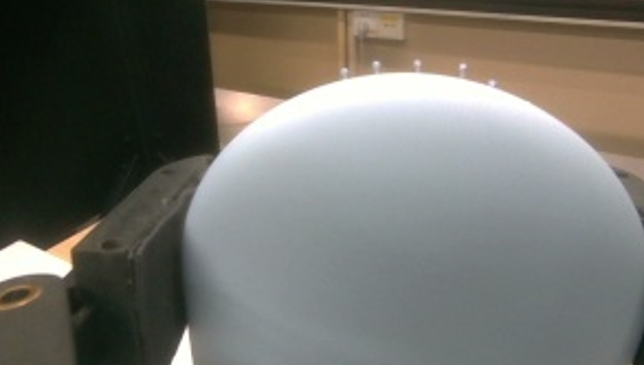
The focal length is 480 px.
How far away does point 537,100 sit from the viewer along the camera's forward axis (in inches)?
53.87

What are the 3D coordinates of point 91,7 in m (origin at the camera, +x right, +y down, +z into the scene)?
(-0.581, -0.441, 1.200)

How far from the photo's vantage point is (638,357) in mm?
78

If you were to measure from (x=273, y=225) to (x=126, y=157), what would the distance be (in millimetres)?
1433

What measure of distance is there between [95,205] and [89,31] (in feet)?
1.53

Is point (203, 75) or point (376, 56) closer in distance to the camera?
point (203, 75)

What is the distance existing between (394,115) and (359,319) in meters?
0.03

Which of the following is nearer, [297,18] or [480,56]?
[480,56]

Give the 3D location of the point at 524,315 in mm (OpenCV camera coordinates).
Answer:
(29, 19, 68)

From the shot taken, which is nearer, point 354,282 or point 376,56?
point 354,282

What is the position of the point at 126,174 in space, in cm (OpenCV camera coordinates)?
(-56.4, -2.4, 140.9)

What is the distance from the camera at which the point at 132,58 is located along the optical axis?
1.28m

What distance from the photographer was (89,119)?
1.27 metres

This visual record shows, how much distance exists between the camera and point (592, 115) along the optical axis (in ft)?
4.33

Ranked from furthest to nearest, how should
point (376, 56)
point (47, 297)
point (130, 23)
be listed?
1. point (376, 56)
2. point (130, 23)
3. point (47, 297)

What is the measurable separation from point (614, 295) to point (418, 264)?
30 millimetres

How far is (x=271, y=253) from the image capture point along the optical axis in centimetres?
7.2

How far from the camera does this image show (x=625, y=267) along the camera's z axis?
0.232ft

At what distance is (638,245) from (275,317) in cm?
5.7

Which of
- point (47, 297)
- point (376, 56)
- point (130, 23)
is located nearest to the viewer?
point (47, 297)

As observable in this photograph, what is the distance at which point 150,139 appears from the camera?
4.535 ft

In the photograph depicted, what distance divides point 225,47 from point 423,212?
1.86 m

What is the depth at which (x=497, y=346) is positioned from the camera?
0.223 ft
